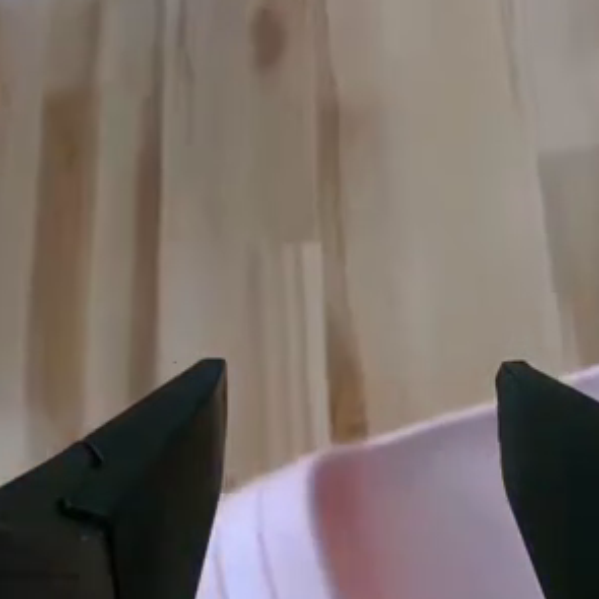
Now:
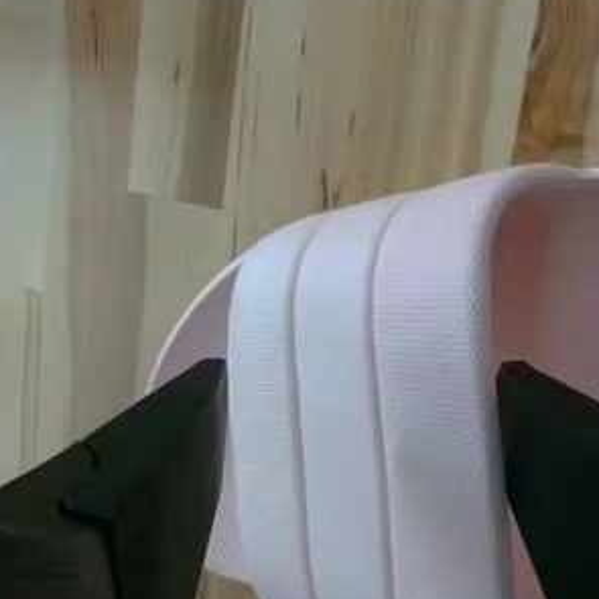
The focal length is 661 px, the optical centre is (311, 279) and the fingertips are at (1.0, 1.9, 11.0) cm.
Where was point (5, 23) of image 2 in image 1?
out of view
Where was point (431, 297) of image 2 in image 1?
[292, 531]
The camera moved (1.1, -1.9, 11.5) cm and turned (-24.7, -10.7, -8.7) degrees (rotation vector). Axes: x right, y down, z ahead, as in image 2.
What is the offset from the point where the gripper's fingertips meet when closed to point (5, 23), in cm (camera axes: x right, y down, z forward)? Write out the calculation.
In image 1: out of view, so can't triangulate
Depth ≈ 25.9 cm
Right of the camera ≈ -12.1 cm
Down from the camera ≈ -10.2 cm
From the fingertips = (right, down, depth) - fingertips = (-12.1, -10.2, 25.9) - (1.0, 1.9, 11.0) = (-13.1, -12.1, 14.9) cm
Would the fingertips close on that exact spot? no
